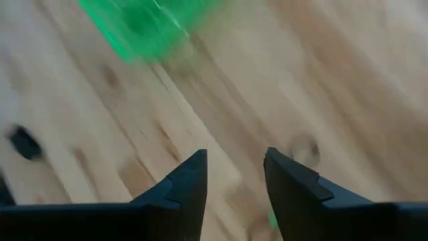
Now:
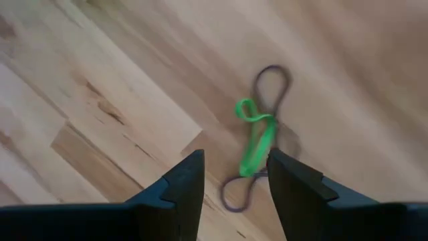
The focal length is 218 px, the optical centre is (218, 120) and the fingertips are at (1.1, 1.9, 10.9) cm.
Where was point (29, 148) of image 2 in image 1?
[99, 173]
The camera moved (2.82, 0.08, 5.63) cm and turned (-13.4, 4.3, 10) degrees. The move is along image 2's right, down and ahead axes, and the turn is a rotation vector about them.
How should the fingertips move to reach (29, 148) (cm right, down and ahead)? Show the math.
Same point in image 1: (99, 173)
Lens distortion: small
Without the rotation = (99, 173) rotated by (13.4, -4.3, -10) degrees = (89, 143)
Shift in x = 89 - 29 = 60 px
Pixels from centre = 89 - 218 = -129 px
Depth = (focal length × move right - pixels from centre × move ahead) / shift = (218 × 2.82 - (-129) × 5.63) / 60 = (614.76 - (-726.27)) / 60 = 1341.03 / 60 = 22.4 cm
Right of the camera ≈ -19.7 cm
Down from the camera ≈ 2.8 cm
Offset = (right, down, depth) - fingertips = (-19.7, 2.8, 22.4) - (1.1, 1.9, 10.9) = (-20.8, 0.9, 11.5) cm
Is that point where the fingertips would close? no
